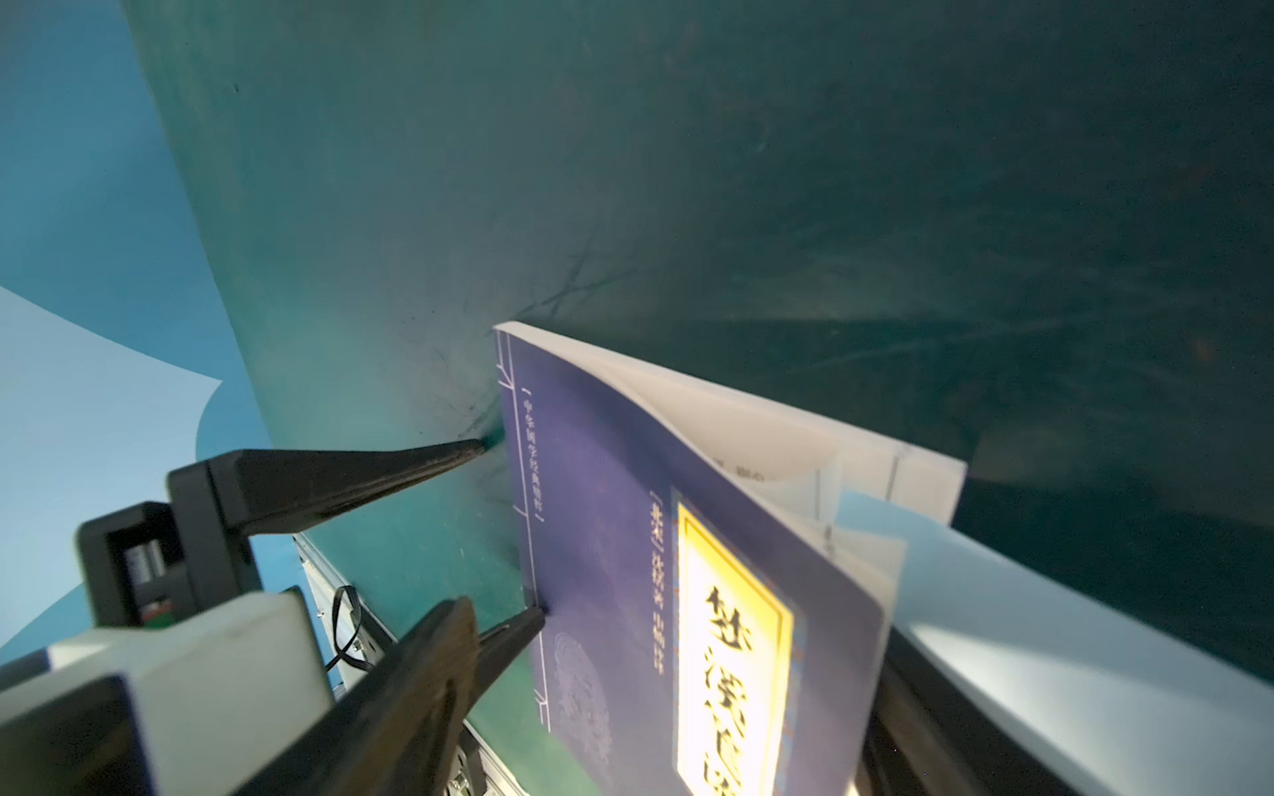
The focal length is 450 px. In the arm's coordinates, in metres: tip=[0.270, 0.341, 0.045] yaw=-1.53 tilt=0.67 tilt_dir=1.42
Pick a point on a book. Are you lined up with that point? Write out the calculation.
Book: at (718, 603)
Going straight down, the gripper lands at: (693, 575)
Offset right in the picture ≈ 0.009 m
Offset up in the picture ≈ -0.002 m
Picture right, in the arm's axes = (cos(yaw), sin(yaw)) = (cos(-1.53), sin(-1.53)) = (0.041, -0.999)
Picture up, in the arm's axes = (-sin(yaw), cos(yaw)) = (0.999, 0.041)
Move = offset right × picture right + offset up × picture up = 0.009 × (0.041, -0.999) + (-0.002) × (0.999, 0.041) = (-0.002, -0.009) m
New position = tip + move = (0.270, 0.341) + (-0.002, -0.009) = (0.268, 0.332) m
Length of the move = √((-0.002)² + (-0.009)²) = 0.009 m
Lined up (within 0.02 m)? 0.009 < 0.02, so yes
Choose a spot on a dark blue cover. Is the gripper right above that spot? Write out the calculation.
Dark blue cover: at (599, 462)
Going straight down, the gripper lands at: (693, 575)
Offset right in the picture ≈ -0.036 m
Offset up in the picture ≈ 0.014 m
Picture right, in the arm's axes = (cos(yaw), sin(yaw)) = (cos(-1.53), sin(-1.53)) = (0.041, -0.999)
Picture up, in the arm's axes = (-sin(yaw), cos(yaw)) = (0.999, 0.041)
Move = offset right × picture right + offset up × picture up = -0.036 × (0.041, -0.999) + 0.014 × (0.999, 0.041) = (0.013, 0.037) m
New position = tip + move = (0.270, 0.341) + (0.013, 0.037) = (0.283, 0.378) m
Length of the move = √(0.013² + 0.037²) = 0.039 m
Lined up (within 0.02 m)? 0.039 ≥ 0.02, so no
